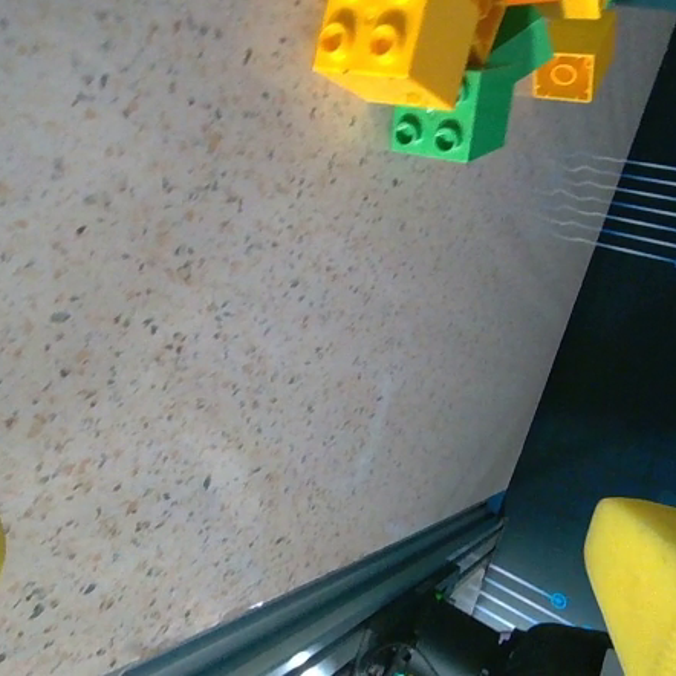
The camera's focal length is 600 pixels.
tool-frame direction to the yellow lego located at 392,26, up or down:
up
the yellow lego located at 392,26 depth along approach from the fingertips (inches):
4
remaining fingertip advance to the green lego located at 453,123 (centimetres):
15
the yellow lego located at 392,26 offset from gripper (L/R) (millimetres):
right: 26
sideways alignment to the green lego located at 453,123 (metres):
right: 0.06
